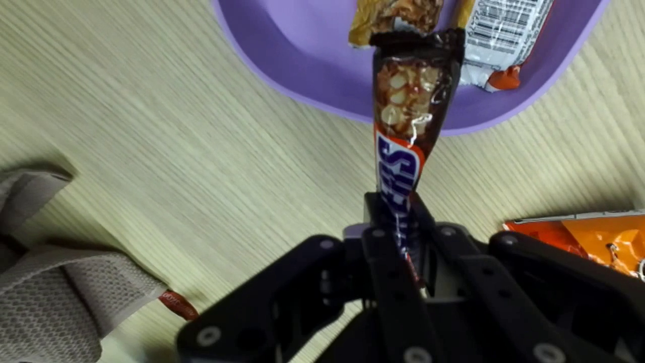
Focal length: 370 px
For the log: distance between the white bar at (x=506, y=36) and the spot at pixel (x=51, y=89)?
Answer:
The segment joining the white bar at (x=506, y=36) and the spot at pixel (x=51, y=89) has a length of 27.1 cm.
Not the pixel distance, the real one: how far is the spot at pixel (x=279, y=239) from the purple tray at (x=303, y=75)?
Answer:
The straight-line distance between the spot at pixel (x=279, y=239) and the purple tray at (x=303, y=75) is 12.8 cm.
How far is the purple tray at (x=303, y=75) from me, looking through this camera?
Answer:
In camera coordinates, the purple tray at (x=303, y=75) has a depth of 20.9 cm.
